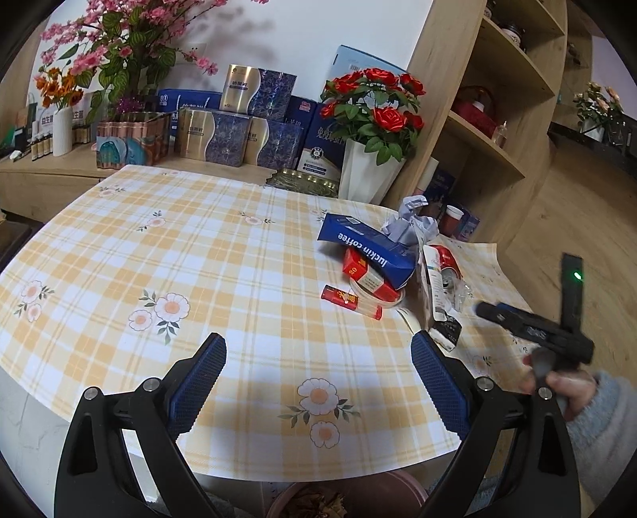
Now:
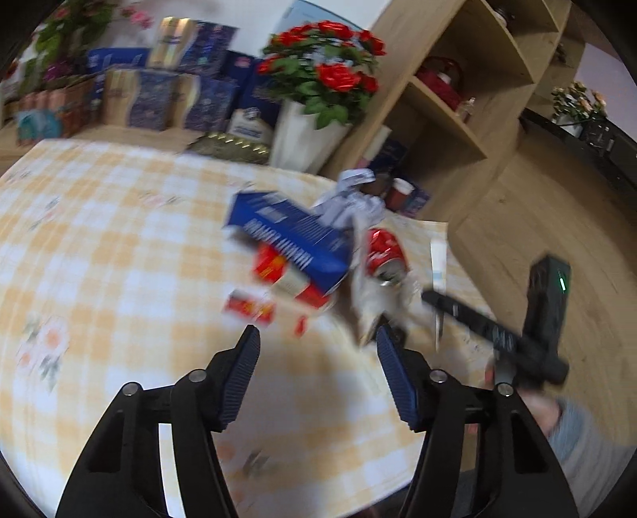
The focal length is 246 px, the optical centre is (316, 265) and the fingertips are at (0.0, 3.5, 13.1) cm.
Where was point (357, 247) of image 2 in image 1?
[419, 257]
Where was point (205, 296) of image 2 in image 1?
[304, 288]
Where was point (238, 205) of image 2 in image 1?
[327, 222]
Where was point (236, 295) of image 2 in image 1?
[328, 288]
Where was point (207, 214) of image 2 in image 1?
[296, 232]
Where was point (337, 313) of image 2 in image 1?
[405, 307]
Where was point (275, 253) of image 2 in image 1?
[360, 257]
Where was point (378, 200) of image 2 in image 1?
[433, 219]
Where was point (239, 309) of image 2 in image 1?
[331, 298]
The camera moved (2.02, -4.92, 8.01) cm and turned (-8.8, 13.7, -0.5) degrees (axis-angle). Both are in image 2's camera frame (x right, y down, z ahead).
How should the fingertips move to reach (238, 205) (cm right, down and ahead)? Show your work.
In image 1: (327, 222)
Lens distortion: too large to triangulate
Depth ≈ 25.0 cm
Right of the camera ≈ -8.4 cm
Down from the camera ≈ -6.5 cm
Offset = (right, down, depth) − fingertips = (-8.4, -6.5, 25.0) − (0.0, 3.5, 13.1) = (-8.4, -10.0, 11.9) cm
Is that point where the fingertips would close? no
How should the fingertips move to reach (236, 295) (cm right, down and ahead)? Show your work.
In image 1: (328, 288)
Lens distortion: small
With the camera's turn undone = (328, 288) rotated by (8.8, -13.7, 0.5) degrees = (268, 250)
Parallax in y = 250 − 295 = -45 px
Pixels from centre = 250 − 265 = -15 px
Depth = (focal length × move down − pixels from centre × move ahead) ÷ parallax = (246 × (-4.92) − (-15) × 8.01) ÷ (-45) = (-1210.32 − (-120.15)) ÷ (-45) = -1090.17 ÷ (-45) = 24.2 cm
Right of the camera ≈ -8.3 cm
Down from the camera ≈ 3.1 cm
Offset = (right, down, depth) − fingertips = (-8.3, 3.1, 24.2) − (0.0, 3.5, 13.1) = (-8.3, -0.4, 11.1) cm
Is that point where the fingertips would close? no
